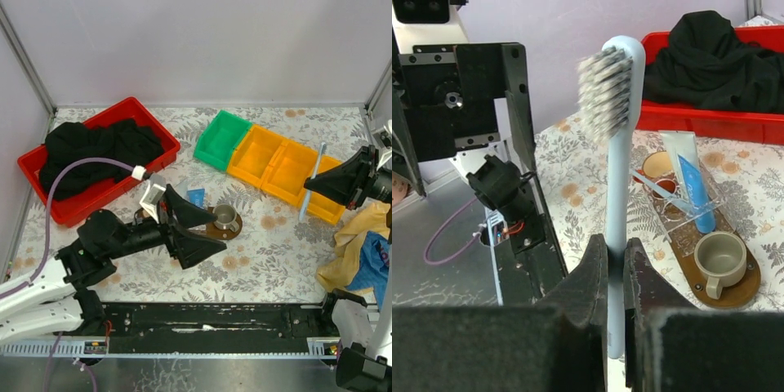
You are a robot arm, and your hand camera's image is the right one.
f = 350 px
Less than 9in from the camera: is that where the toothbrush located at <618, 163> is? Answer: yes
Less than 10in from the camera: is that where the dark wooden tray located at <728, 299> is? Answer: no
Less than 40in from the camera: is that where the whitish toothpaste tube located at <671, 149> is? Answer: yes
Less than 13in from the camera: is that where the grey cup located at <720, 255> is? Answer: no
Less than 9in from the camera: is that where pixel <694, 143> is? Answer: no
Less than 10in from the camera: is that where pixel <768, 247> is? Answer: no
